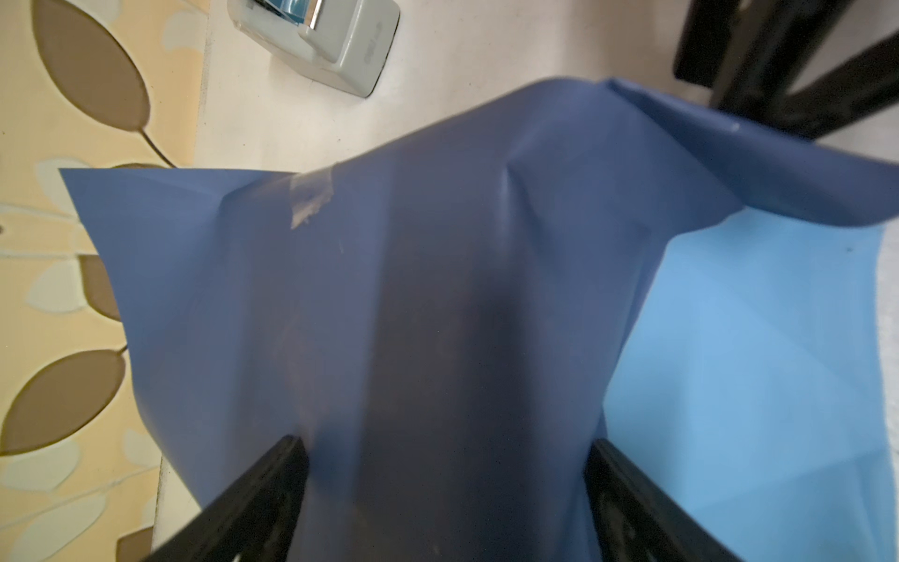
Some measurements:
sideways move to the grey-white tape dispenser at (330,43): Left by 6.2 centimeters
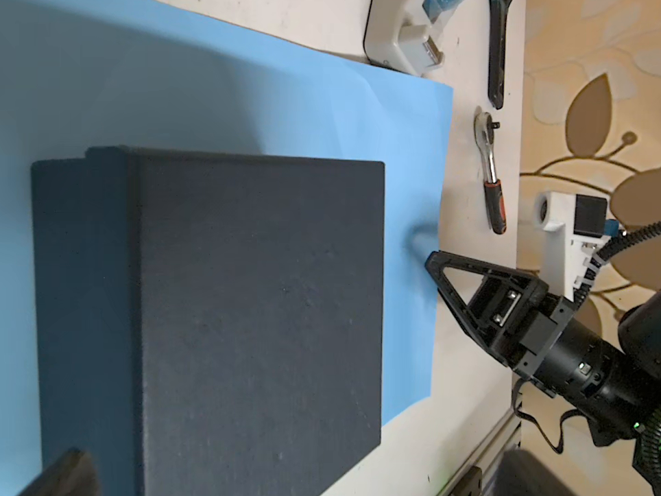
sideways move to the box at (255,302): Left by 1.4 centimeters
